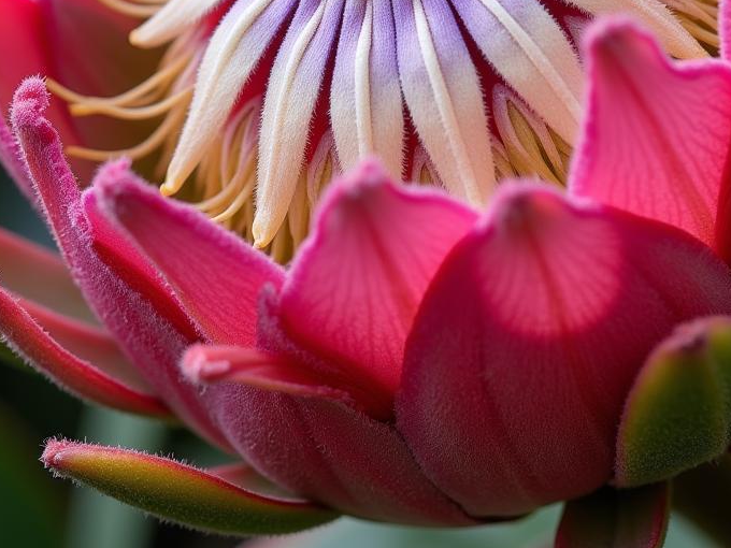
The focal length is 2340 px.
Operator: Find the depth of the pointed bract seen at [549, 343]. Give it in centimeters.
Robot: approximately 26.0cm
